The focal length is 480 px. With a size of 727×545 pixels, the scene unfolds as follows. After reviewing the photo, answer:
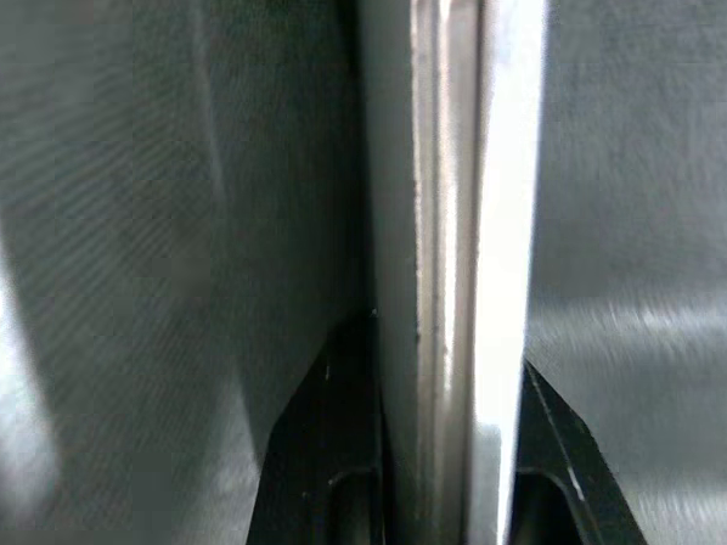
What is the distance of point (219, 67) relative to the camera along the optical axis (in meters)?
0.07

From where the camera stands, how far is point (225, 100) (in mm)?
73

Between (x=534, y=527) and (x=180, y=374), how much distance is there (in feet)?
0.19

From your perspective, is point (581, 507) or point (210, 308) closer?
point (581, 507)

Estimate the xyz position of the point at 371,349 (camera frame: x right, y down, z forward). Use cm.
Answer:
(0.1, 1.2, 7.3)

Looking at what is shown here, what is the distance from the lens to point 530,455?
0.06m

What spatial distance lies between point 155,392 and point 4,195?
3.5 centimetres

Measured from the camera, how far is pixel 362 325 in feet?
0.25

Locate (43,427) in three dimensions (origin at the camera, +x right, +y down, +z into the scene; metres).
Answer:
(-0.045, 0.022, 0.066)

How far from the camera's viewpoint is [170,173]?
0.07m

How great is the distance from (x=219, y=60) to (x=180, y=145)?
0.01 metres

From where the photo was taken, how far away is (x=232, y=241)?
81 millimetres

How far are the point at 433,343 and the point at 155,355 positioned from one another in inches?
1.81

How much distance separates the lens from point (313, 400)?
0.07 meters

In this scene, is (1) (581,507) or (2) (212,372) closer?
(1) (581,507)

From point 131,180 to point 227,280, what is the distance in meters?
0.02

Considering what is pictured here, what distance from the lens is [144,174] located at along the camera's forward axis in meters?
0.07

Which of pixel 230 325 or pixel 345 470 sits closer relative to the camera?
pixel 345 470

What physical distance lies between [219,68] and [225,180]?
0.66 inches

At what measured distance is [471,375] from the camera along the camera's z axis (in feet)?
0.18

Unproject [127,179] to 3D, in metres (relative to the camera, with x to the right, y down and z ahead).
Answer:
(-0.034, -0.014, 0.069)
